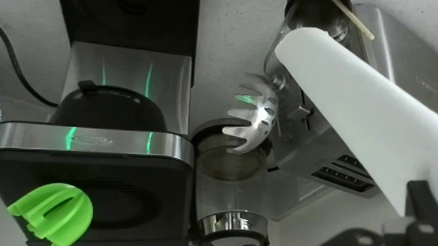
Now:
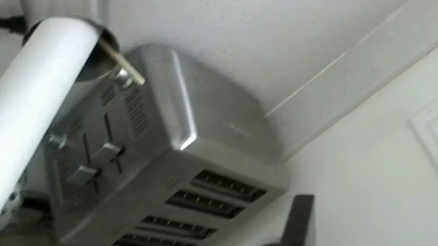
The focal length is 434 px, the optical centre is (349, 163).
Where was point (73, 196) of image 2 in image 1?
[289, 129]
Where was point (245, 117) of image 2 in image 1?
[433, 76]
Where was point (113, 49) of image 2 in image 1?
[351, 12]
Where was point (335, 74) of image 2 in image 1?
out of view
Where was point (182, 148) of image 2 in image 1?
hidden
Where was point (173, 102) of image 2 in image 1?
[379, 58]
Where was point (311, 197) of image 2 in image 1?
moved
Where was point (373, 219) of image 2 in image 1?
out of view
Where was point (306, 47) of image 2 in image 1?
out of view
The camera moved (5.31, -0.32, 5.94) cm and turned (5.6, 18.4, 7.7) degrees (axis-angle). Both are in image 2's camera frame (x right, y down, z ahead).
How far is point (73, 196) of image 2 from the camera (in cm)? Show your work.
In image 1: (289, 129)
Lens distortion: small
Corrected for the turn = (289, 129) rotated by (-5.6, -18.4, -7.7) degrees = (134, 190)
Shift in x = 134 - 73 = 61 px
Pixels from centre = 134 - 349 = -215 px
Depth = (focal length * move right - pixels from centre * move ahead) / shift = (434 * 5.31 - (-215) * 5.94) / 61 = (2304.54 - (-1277.1)) / 61 = 3581.64 / 61 = 58.7 cm
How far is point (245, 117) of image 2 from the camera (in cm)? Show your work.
In image 1: (433, 76)
Lens distortion: small
Corrected for the turn = (433, 76) rotated by (-5.6, -18.4, -7.7) degrees = (283, 119)
Shift in x = 283 - 245 = 38 px
Pixels from centre = 283 - 349 = -66 px
Depth = (focal length * move right - pixels from centre * move ahead) / shift = (434 * 5.31 - (-66) * 5.94) / 38 = (2304.54 - (-392.04)) / 38 = 2696.58 / 38 = 71.0 cm
